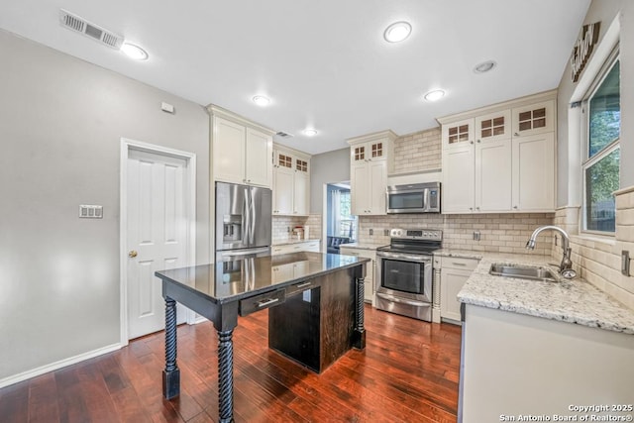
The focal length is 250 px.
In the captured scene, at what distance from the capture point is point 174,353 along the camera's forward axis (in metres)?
1.81

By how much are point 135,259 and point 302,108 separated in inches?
103

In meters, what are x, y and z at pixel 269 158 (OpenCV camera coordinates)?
(-0.75, -0.83, 3.93)

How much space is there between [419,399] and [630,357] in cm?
124

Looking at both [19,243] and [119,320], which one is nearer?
[19,243]

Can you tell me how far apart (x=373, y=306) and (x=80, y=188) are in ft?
12.0

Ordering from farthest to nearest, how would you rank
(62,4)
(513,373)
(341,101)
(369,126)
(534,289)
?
1. (369,126)
2. (341,101)
3. (62,4)
4. (534,289)
5. (513,373)

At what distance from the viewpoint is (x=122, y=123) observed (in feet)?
8.18

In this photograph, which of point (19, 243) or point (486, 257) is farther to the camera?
point (486, 257)

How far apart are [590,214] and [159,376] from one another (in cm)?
370

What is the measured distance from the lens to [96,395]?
1.81 meters

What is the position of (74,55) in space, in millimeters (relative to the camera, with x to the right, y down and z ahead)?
(-2154, -1383, 2209)

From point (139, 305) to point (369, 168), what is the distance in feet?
11.7

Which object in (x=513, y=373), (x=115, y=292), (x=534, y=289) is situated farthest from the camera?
(x=115, y=292)

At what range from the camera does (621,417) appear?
0.94 metres

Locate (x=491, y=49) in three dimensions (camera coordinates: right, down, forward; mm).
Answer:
(1434, -1332, 2037)

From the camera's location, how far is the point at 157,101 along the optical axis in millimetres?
2734

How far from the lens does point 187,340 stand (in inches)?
105

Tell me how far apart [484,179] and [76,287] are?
14.5 feet

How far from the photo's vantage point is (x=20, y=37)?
6.45 ft

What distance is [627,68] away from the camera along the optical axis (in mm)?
1168

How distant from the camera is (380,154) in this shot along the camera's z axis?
3979 millimetres

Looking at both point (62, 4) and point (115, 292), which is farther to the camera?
point (115, 292)
